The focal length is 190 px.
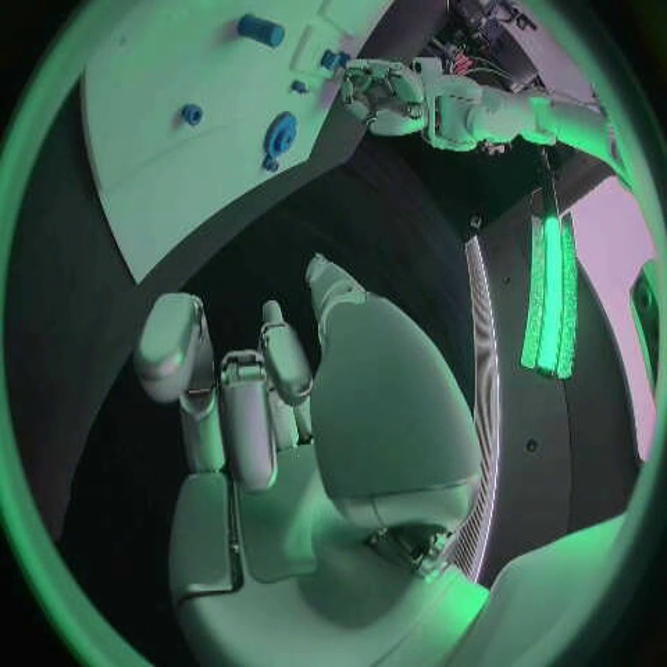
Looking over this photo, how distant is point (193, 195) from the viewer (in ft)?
0.523

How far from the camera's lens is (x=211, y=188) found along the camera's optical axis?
0.180 m

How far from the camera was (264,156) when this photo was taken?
228 mm

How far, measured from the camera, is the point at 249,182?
0.242 meters

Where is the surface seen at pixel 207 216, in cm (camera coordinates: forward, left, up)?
(20.5, 16.6, 12.9)

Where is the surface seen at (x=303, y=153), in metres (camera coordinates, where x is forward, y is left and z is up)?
(0.329, 0.054, 0.312)

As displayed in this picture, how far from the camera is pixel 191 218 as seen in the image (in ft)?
0.584

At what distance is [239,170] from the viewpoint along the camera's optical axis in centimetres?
20.3

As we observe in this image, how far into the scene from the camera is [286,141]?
0.721 feet

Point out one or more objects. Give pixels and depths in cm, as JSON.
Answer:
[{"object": "gear", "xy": [278, 136], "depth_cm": 20.7}]

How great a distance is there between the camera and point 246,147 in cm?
18.3

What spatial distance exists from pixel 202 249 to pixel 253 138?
6.28 inches
